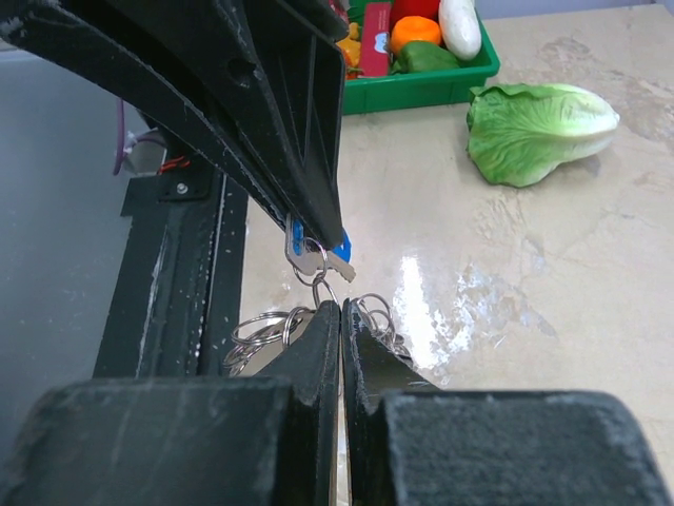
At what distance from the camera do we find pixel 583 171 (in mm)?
539

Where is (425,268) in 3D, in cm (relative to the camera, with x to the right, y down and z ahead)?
(9.4, 1.0, 48.1)

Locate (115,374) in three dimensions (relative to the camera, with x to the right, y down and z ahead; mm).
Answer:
(-243, 122, 434)

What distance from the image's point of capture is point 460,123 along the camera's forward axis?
595 millimetres

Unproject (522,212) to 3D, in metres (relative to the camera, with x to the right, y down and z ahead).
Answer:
(0.220, -0.058, 0.512)

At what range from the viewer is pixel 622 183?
1.721 feet

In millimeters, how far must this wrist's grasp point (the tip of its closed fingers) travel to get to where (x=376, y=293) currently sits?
323

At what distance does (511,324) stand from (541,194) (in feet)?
0.615

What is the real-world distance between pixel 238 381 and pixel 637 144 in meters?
0.680

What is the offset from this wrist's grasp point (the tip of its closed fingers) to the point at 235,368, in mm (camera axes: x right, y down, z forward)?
(-115, 98, 290)

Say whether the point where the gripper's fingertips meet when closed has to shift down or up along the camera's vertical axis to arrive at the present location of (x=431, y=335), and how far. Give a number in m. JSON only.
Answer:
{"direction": "down", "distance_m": 0.063}

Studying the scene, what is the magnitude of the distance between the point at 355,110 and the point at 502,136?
0.724 feet

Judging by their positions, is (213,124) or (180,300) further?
(180,300)

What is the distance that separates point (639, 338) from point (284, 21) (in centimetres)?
46.4

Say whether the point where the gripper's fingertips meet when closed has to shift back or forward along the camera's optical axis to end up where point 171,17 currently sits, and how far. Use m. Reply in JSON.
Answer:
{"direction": "back", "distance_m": 0.049}

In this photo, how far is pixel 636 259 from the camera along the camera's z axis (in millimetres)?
469

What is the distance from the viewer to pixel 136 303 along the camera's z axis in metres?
0.476

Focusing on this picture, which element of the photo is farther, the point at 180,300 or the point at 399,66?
the point at 399,66

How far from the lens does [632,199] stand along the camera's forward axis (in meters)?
0.511

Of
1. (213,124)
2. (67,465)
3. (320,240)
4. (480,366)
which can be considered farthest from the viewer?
(480,366)

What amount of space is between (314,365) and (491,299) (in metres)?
0.406

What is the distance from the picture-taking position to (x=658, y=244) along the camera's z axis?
18.81 inches

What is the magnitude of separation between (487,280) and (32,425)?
1.555 ft

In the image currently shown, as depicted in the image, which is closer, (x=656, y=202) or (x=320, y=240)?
(x=320, y=240)

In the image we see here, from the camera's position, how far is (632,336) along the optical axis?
42.6 cm

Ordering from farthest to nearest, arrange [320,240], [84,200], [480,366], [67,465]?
[84,200]
[480,366]
[320,240]
[67,465]

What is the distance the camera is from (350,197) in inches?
21.32
